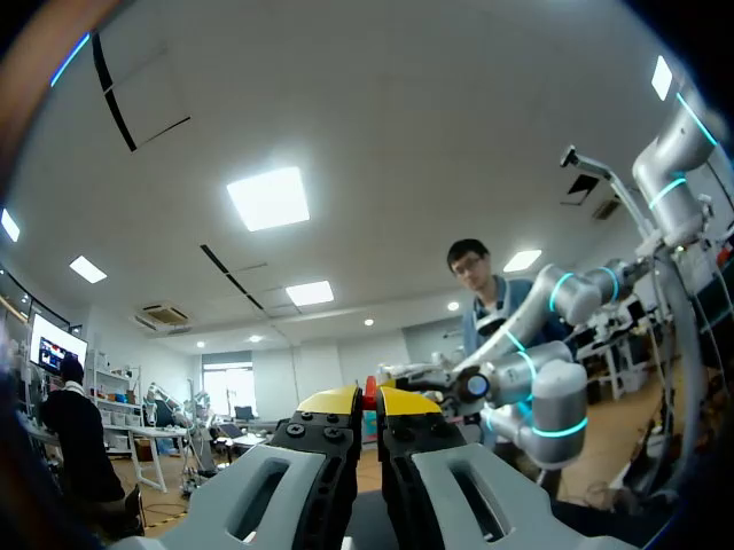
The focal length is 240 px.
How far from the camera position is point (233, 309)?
3344mm

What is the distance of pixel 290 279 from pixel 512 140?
9.439 ft

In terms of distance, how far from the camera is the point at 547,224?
2927mm

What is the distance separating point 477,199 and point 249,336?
4.420m

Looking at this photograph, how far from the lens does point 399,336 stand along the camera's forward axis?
5.424 meters

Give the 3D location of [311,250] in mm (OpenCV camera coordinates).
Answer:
(-653, -352, 2534)

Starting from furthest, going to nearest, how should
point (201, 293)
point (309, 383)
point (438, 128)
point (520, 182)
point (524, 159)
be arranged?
point (309, 383) → point (201, 293) → point (520, 182) → point (524, 159) → point (438, 128)

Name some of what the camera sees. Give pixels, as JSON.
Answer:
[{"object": "red tape", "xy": [369, 389]}]

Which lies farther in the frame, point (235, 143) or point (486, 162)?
point (486, 162)

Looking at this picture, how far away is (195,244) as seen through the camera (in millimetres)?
1939

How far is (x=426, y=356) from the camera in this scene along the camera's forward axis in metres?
5.229

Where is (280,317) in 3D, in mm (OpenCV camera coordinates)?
(-1561, 592, 3899)

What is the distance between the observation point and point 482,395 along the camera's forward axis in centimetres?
35.3

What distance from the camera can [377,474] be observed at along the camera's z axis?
2.498 m

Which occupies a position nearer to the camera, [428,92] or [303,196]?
[428,92]

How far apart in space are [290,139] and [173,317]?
3634mm

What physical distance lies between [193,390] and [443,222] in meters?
3.589

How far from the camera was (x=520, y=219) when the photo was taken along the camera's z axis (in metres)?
2.708
